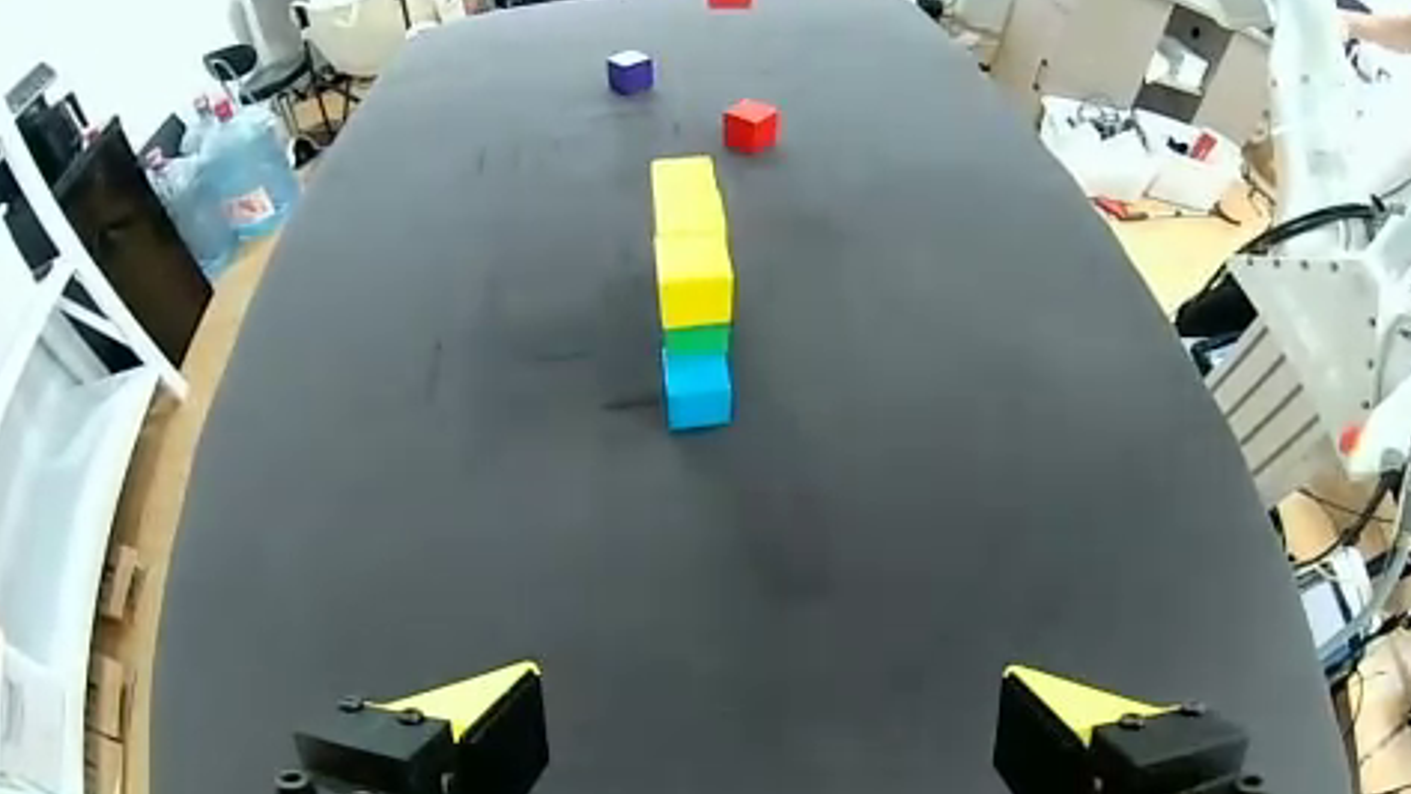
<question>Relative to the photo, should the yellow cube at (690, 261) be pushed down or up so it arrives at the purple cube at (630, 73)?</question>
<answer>up</answer>
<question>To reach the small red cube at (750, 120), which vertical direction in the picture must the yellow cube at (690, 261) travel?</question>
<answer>up</answer>
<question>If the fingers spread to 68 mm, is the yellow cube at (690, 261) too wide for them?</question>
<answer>no</answer>
